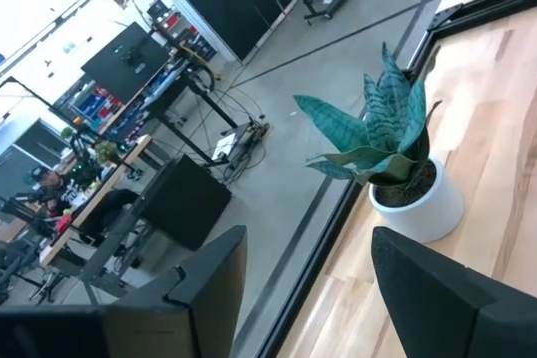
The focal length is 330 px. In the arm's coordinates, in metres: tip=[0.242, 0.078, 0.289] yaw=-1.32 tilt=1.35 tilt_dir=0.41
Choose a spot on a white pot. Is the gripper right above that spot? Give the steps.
White pot: at (423, 220)
Where the gripper would land: below the picture
Error right in the picture ≈ 0.024 m
Error up in the picture ≈ 0.216 m
Picture right, in the arm's axes = (cos(yaw), sin(yaw)) = (cos(-1.32), sin(-1.32)) = (0.248, -0.969)
Picture up, in the arm's axes = (-sin(yaw), cos(yaw)) = (0.969, 0.248)
Move = error right × picture right + error up × picture up = 0.024 × (0.248, -0.969) + 0.216 × (0.969, 0.248) = (0.215, 0.030) m
New position = tip + move = (0.242, 0.078) + (0.215, 0.030) = (0.457, 0.108) m
Length of the move = √(0.215² + 0.030²) = 0.217 m
Lined up (within 0.02 m)? 0.217 ≥ 0.02, so no
